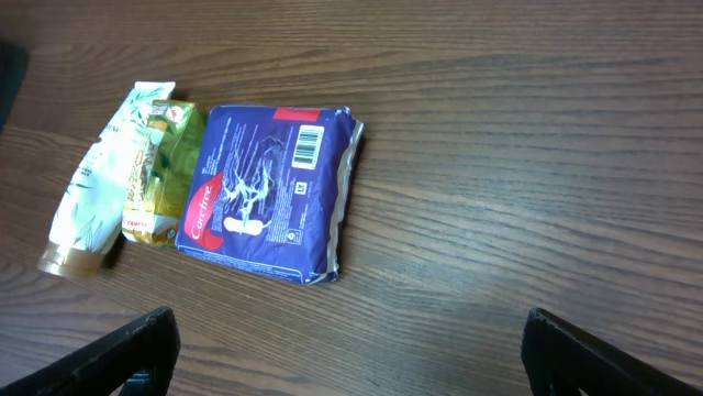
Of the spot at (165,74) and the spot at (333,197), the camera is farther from the spot at (165,74).
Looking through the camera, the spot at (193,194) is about 11.1 inches away.
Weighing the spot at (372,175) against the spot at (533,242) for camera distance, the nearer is the spot at (533,242).
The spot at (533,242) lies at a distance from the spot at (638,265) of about 2.5 inches.
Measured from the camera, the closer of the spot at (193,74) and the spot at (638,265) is the spot at (638,265).
